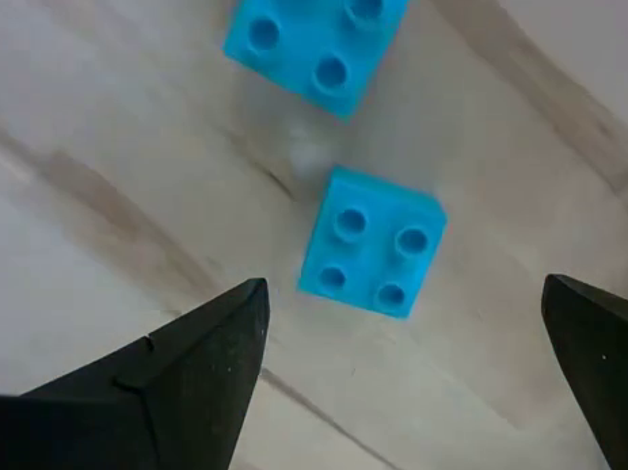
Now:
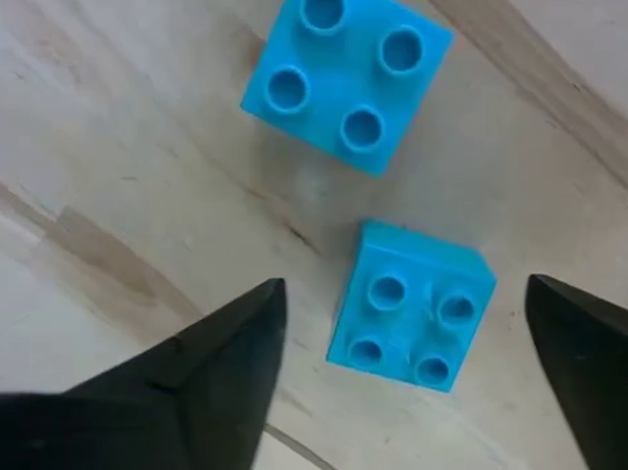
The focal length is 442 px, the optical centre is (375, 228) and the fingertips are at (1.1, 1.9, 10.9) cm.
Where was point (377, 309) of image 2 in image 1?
[342, 238]
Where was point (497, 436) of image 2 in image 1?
[450, 364]
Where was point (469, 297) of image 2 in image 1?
[424, 229]
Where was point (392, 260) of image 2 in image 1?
[356, 196]
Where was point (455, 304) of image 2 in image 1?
[411, 235]
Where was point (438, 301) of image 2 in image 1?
[396, 232]
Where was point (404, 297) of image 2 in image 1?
[366, 228]
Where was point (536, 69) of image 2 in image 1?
[487, 26]
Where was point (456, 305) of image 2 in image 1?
[412, 236]
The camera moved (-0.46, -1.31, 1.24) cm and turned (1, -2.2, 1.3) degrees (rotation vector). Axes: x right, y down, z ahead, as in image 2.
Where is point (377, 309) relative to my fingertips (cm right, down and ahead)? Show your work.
In image 1: (342, 238)
Lens distortion: small
Corrected for the turn = (342, 238) rotated by (-1, 2.2, -1.3) degrees = (359, 246)
Disparity in y = 246 - 309 = -63 px
Pixels from centre = 246 - 228 = 18 px
Depth = (focal length * move down - pixels from centre * move ahead) / disparity = (442 * (-1.31) - 18 * 1.24) / (-63) = (-579.02 - 22.32) / (-63) = -601.34 / (-63) = 9.5 cm
Right of the camera = (x - centre x) * depth / focal length = (377 - 375) * 9.5 / 442 = 0.0 cm
Down from the camera = (y - centre y) * depth / focal length = (309 - 228) * 9.5 / 442 = 1.7 cm
Offset = (right, down, depth) - fingertips = (0.0, 1.7, 9.5) - (1.1, 1.9, 10.9) = (-1.1, -0.2, -1.4) cm
Is that point where the fingertips would close? yes
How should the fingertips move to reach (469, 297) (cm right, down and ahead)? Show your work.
In image 1: (424, 229)
Lens distortion: small
Corrected for the turn = (424, 229) rotated by (-1, 2.2, -1.3) degrees = (441, 235)
Disparity in y = 235 - 297 = -62 px
Pixels from centre = 235 - 228 = 7 px
Depth = (focal length * move down - pixels from centre * move ahead) / disparity = (442 * (-1.31) - 7 * 1.24) / (-62) = (-579.02 - 8.68) / (-62) = -587.7 / (-62) = 9.5 cm
Right of the camera = (x - centre x) * depth / focal length = (469 - 375) * 9.5 / 442 = 2.0 cm
Down from the camera = (y - centre y) * depth / focal length = (297 - 228) * 9.5 / 442 = 1.5 cm
Offset = (right, down, depth) - fingertips = (2.0, 1.5, 9.5) - (1.1, 1.9, 10.9) = (0.9, -0.4, -1.4) cm
Is that point where the fingertips would close? yes
